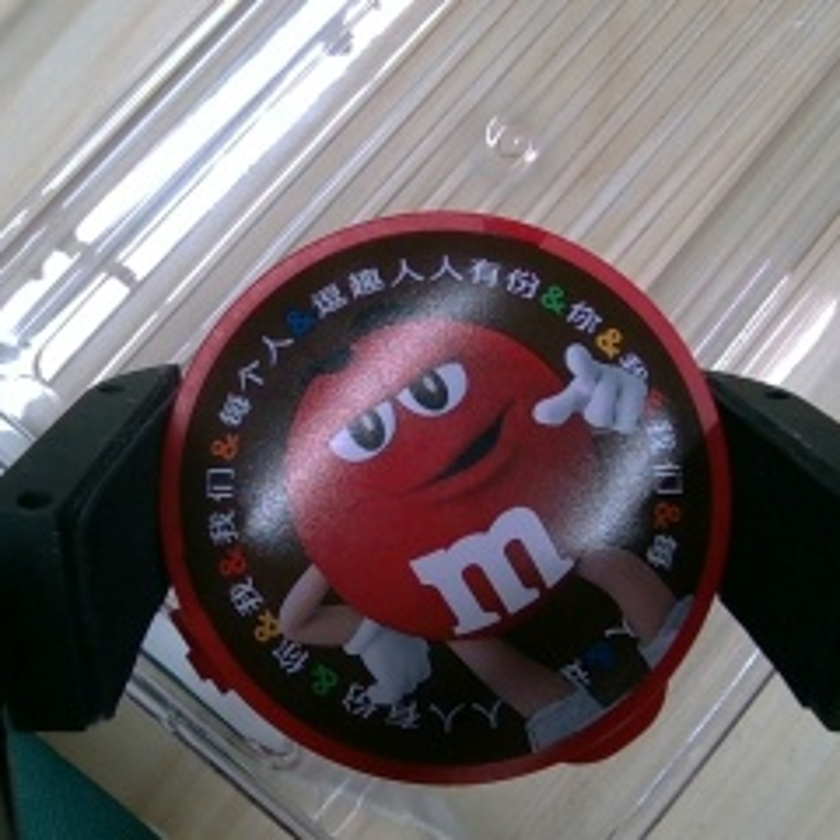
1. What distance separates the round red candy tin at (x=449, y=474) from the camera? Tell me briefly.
From the lens, the round red candy tin at (x=449, y=474) is about 8.0 cm away.
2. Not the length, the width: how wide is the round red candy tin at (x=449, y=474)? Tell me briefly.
Measured across, the round red candy tin at (x=449, y=474) comes to 6.0 cm.
